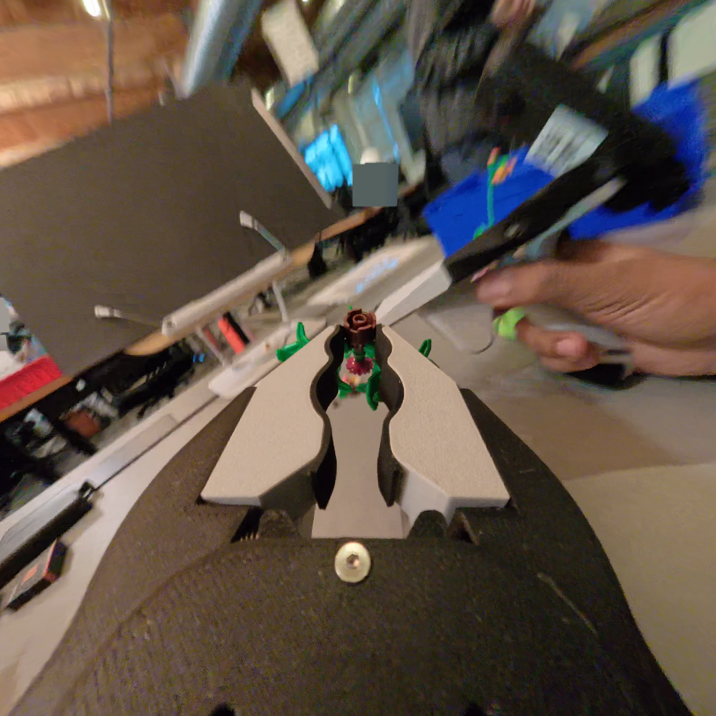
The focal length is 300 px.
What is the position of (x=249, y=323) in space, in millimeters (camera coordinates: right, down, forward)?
(-1678, -540, 4652)

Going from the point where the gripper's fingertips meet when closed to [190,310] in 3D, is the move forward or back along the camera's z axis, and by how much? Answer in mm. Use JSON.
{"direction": "forward", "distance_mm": 265}

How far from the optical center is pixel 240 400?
0.294 feet

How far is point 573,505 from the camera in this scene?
0.206 feet

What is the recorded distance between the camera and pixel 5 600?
11.66 inches

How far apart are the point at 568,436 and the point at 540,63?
0.21m

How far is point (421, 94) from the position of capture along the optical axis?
4.012 feet

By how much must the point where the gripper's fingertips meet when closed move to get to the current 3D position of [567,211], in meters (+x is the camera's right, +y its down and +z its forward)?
(0.103, -0.057, -0.005)

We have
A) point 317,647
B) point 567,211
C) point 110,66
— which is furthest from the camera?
point 110,66

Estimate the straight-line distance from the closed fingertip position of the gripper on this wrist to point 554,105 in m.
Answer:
0.16

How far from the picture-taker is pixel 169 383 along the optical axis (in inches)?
77.28

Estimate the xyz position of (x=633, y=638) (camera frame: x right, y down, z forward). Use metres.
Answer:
(0.042, 0.043, 0.046)

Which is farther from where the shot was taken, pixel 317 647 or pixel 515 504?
pixel 515 504

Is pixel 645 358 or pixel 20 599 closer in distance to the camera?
pixel 645 358

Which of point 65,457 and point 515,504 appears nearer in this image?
point 515,504

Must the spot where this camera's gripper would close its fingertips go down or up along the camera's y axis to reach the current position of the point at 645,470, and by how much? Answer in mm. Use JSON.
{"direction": "down", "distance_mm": 70}

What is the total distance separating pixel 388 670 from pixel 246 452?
50 millimetres

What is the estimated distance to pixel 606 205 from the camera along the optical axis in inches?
7.28

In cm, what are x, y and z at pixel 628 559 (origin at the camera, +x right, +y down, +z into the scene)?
(11.3, 8.4, 12.5)

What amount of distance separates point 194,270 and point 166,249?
46 millimetres

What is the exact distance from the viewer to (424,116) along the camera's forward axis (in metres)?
1.33

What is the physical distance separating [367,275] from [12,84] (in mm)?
4598

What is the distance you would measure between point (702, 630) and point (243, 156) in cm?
64.1

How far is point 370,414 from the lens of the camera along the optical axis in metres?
0.28

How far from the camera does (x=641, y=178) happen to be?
163 mm

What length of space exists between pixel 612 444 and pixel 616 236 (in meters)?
0.31

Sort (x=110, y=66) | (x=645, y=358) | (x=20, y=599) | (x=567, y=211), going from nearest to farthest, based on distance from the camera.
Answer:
(x=567, y=211), (x=645, y=358), (x=20, y=599), (x=110, y=66)
